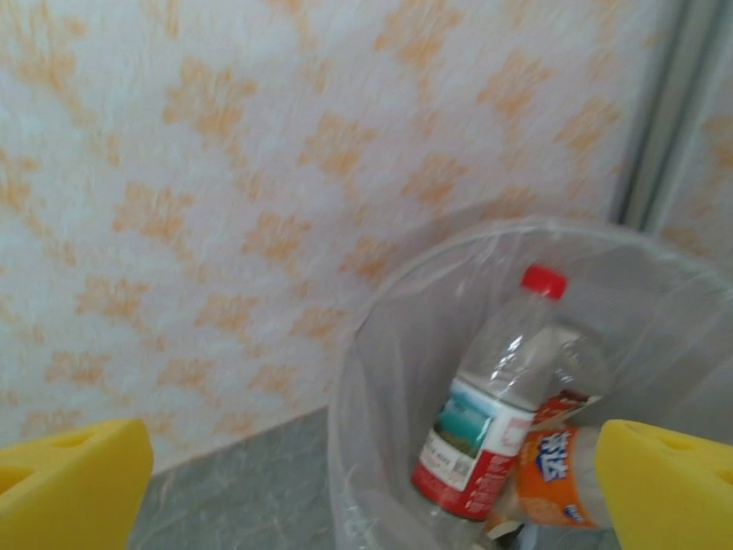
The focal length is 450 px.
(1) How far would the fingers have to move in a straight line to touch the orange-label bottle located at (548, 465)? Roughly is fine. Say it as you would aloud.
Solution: twenty-nine centimetres
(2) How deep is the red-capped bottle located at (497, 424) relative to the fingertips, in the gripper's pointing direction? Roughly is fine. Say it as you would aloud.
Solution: seventeen centimetres
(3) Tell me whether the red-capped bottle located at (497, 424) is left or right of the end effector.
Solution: right
